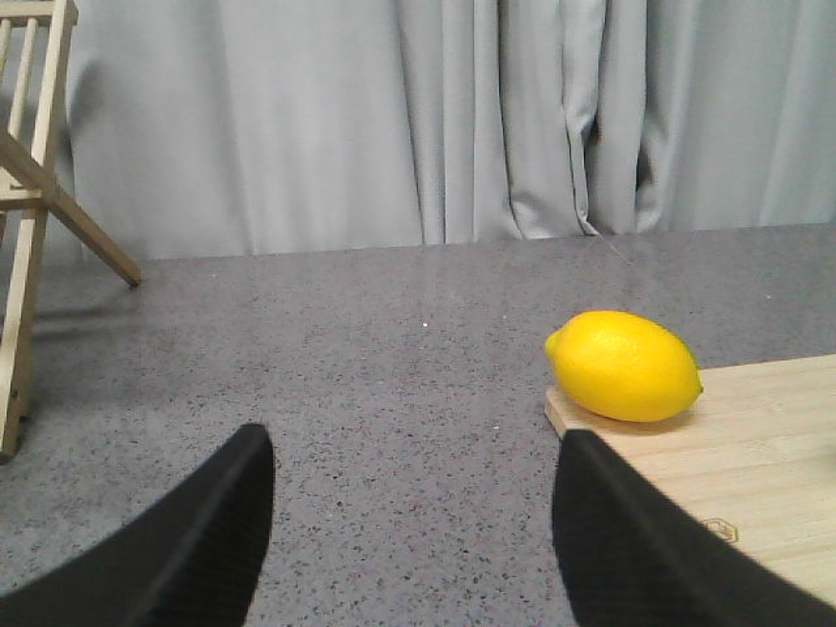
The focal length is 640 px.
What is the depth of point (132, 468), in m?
0.40
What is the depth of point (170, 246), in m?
0.72
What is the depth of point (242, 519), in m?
0.09
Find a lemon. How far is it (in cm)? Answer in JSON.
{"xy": [622, 366], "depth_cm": 36.6}
